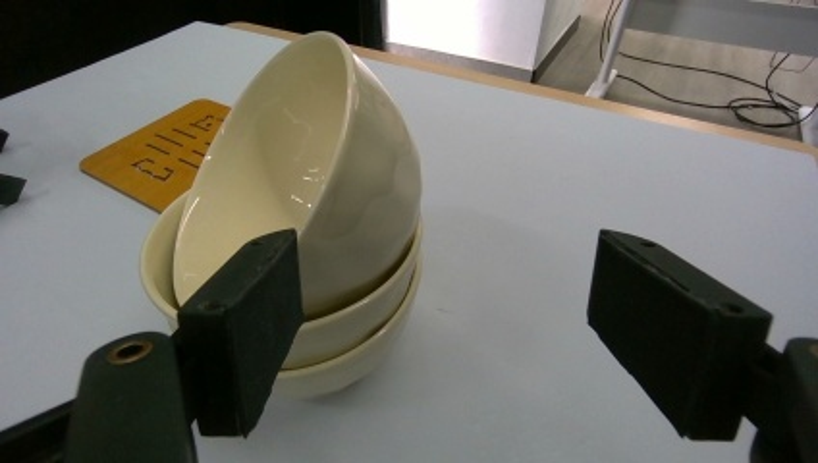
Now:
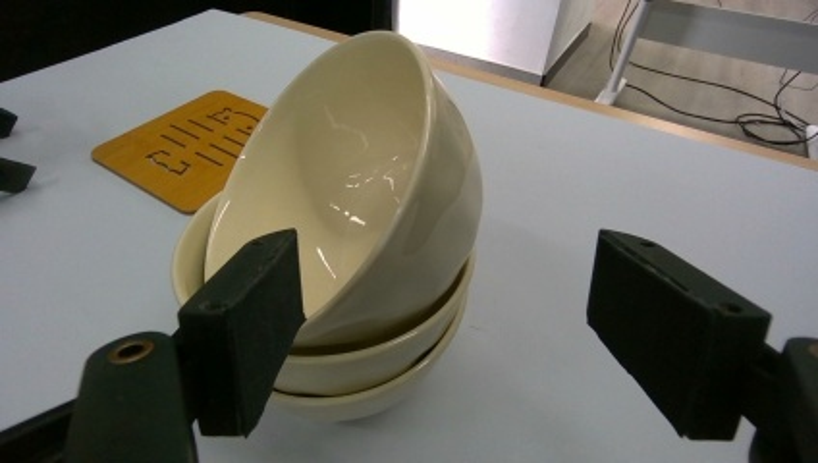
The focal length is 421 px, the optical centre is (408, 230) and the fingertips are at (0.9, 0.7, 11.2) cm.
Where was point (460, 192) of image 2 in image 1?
[393, 177]
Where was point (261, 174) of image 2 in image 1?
[228, 172]
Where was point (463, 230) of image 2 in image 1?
[401, 211]
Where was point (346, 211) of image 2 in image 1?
[309, 203]
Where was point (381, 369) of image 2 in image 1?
[330, 342]
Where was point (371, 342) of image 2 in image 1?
[315, 315]
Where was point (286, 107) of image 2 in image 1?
[246, 108]
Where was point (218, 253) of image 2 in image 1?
[188, 248]
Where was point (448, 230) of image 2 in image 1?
[382, 211]
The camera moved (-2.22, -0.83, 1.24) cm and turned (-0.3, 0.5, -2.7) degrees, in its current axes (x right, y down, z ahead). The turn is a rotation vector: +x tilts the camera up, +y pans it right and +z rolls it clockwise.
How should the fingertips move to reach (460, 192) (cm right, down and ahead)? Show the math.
Same point in image 1: (393, 177)
Lens distortion: small
Corrected for the turn = (393, 177) rotated by (0.3, -0.5, 2.7) degrees = (392, 174)
Parallax in x = 392 - 460 = -68 px
Pixels from centre = 392 - 408 = -16 px
Depth = (focal length · move right - pixels from centre · move ahead) / parallax = (421 · (-2.22) - (-16) · 1.24) / (-68) = (-934.62 - (-19.84)) / (-68) = -914.78 / (-68) = 13.5 cm
Right of the camera = (x - centre x) · depth / focal length = (460 - 408) · 13.5 / 421 = 1.7 cm
Down from the camera = (y - centre y) · depth / focal length = (192 - 230) · 13.5 / 421 = -1.2 cm
From the fingertips = (right, down, depth) - fingertips = (1.7, -1.2, 13.5) - (0.9, 0.7, 11.2) = (0.8, -1.9, 2.3) cm
Between the fingers? no
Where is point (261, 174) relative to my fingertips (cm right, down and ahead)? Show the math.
Same point in image 1: (228, 172)
Lens distortion: small
Corrected for the turn = (228, 172) rotated by (0.3, -0.5, 2.7) degrees = (226, 161)
Parallax in x = 226 - 261 = -35 px
Pixels from centre = 226 - 408 = -182 px
Depth = (focal length · move right - pixels from centre · move ahead) / parallax = (421 · (-2.22) - (-182) · 1.24) / (-35) = (-934.62 - (-225.68)) / (-35) = -708.94 / (-35) = 20.3 cm
Right of the camera = (x - centre x) · depth / focal length = (261 - 408) · 20.3 / 421 = -7.1 cm
Down from the camera = (y - centre y) · depth / focal length = (174 - 230) · 20.3 / 421 = -2.7 cm
From the fingertips = (right, down, depth) - fingertips = (-7.1, -2.7, 20.3) - (0.9, 0.7, 11.2) = (-8.0, -3.4, 9.1) cm
Between the fingers? no
